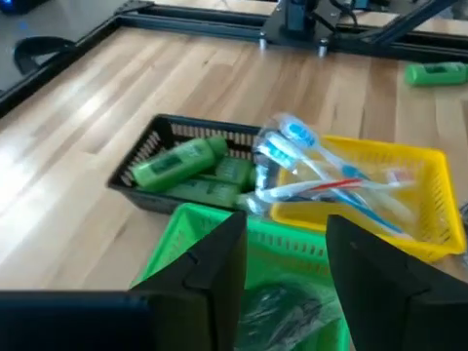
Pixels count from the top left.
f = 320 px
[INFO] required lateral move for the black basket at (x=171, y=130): left
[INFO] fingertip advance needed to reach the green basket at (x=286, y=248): 13.9 cm
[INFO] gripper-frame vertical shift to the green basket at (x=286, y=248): down by 9.4 cm
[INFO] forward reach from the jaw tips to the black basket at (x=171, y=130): 26.8 cm
